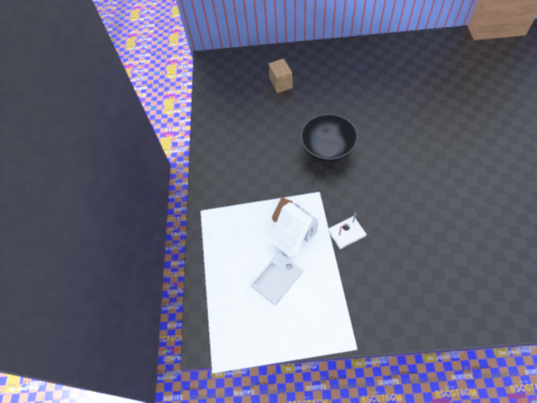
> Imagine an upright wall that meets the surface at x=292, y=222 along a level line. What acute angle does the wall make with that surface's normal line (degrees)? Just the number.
62
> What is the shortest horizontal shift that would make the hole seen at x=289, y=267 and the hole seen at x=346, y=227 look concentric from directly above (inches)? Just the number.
7.3
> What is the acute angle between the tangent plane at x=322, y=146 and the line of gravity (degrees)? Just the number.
90
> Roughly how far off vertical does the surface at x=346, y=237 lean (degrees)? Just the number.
89
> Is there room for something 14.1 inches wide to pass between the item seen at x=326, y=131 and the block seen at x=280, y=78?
no
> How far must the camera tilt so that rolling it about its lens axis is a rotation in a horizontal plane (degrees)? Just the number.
29
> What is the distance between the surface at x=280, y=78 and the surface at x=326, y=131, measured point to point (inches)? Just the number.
9.1
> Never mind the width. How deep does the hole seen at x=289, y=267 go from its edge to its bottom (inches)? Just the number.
0.3
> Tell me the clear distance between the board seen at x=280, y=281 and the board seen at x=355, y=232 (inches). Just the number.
4.4
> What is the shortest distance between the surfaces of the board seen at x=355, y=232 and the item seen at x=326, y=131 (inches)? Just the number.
6.4
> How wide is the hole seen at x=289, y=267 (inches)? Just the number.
0.7
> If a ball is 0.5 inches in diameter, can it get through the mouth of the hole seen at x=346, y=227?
yes
